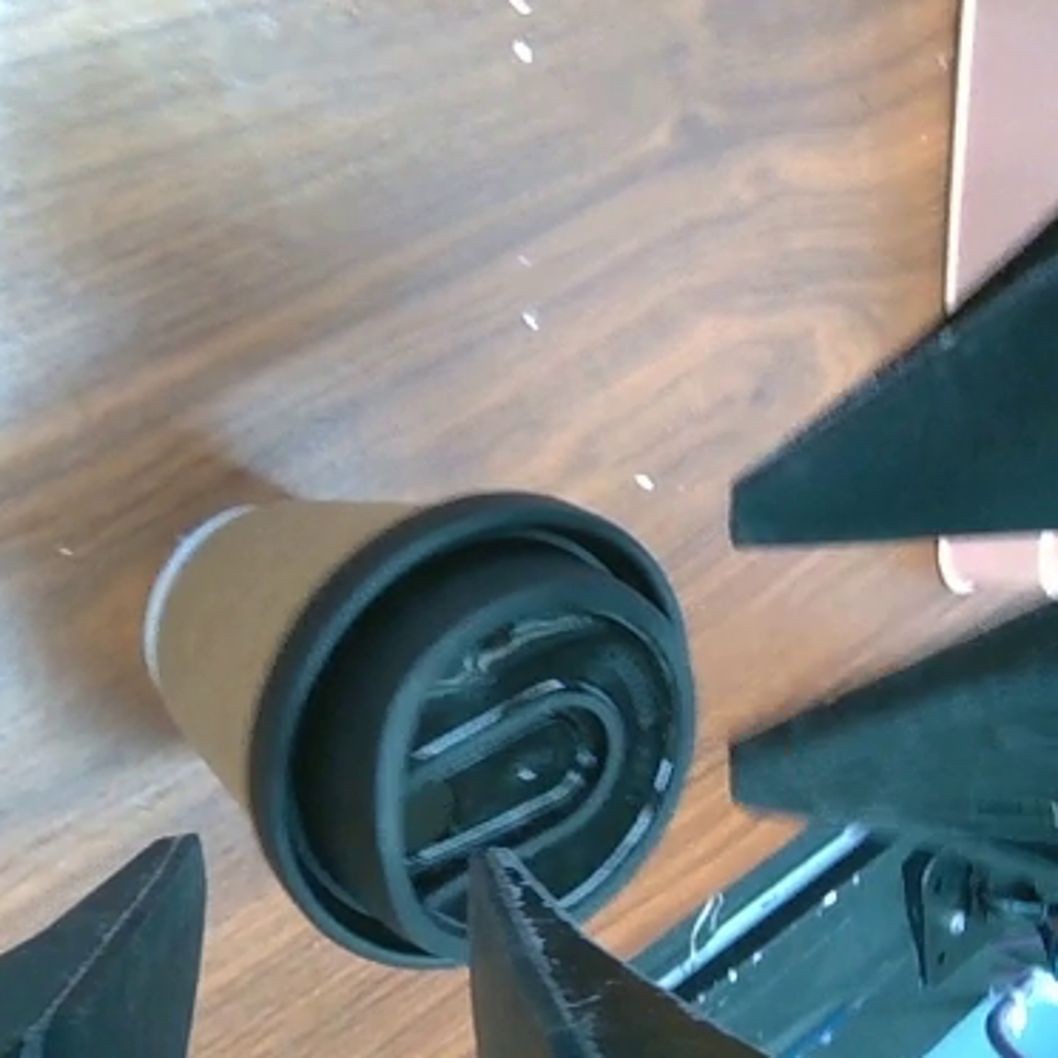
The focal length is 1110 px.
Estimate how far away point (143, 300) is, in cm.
23.8
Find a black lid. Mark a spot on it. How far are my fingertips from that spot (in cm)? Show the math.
Where the fingertips would meet: pixel (332, 858), depth: about 14.8 cm
Black lid: pixel (479, 686), depth: about 18.1 cm
Ahead = object depth - fingertip depth = 18.1 - 14.8 = 3.3 cm
Right of the fingertips: about 2.2 cm
Down from the fingertips: about -2.2 cm
Total distance = sqrt(ahead^2 + right^2 + down^2) = sqrt(3.3^2 + 2.2^2 + (-2.2)^2) = 4.5 cm
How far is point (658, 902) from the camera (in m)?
0.388
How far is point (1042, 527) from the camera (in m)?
0.178
